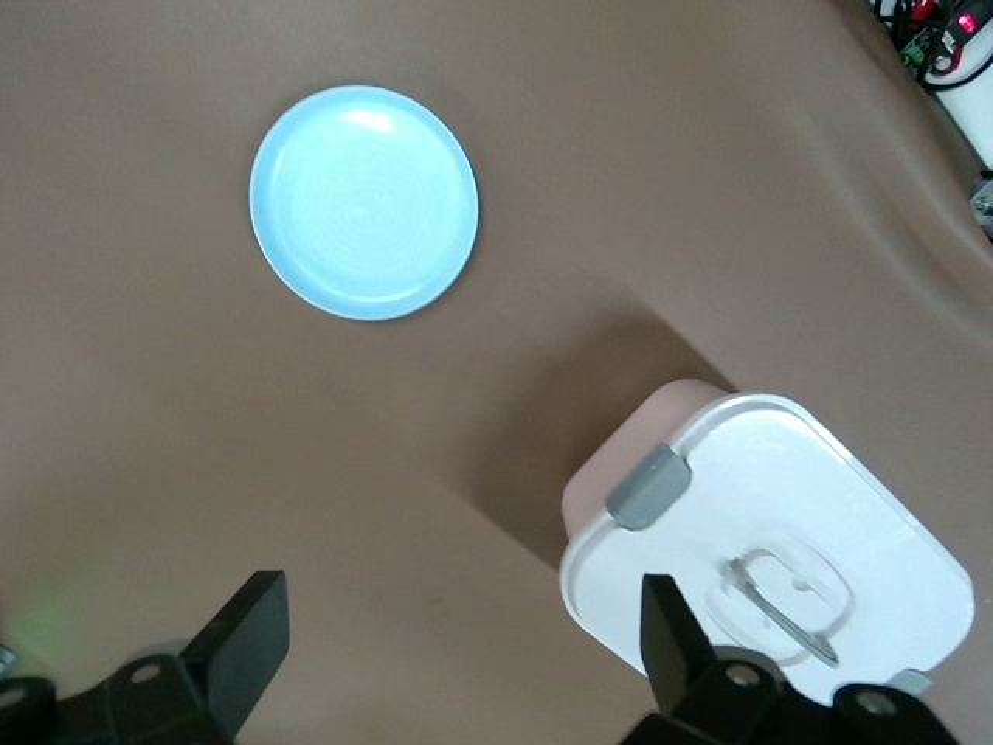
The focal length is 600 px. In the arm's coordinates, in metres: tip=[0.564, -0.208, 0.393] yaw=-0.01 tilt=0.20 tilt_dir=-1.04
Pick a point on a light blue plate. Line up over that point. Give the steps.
Light blue plate: pixel (363, 200)
Going straight down, the gripper lands at: (444, 338)
Offset right in the image ~ -0.062 m
Offset up in the image ~ 0.121 m
Image right, in the arm's axes = (cos(yaw), sin(yaw)) = (cos(-0.01), sin(-0.01)) = (1.000, -0.010)
Image up, in the arm's axes = (-sin(yaw), cos(yaw)) = (0.010, 1.000)
Move = offset right * image right + offset up * image up = -0.062 * (1.000, -0.010) + 0.121 * (0.010, 1.000) = (-0.061, 0.122) m
Target = tip + move = (0.564, -0.208) + (-0.061, 0.122) = (0.503, -0.086) m
Distance to move = sqrt((-0.061)**2 + 0.122**2) = 0.136 m
Lined up before the move (within 0.02 m)? 0.136 >= 0.02, so no
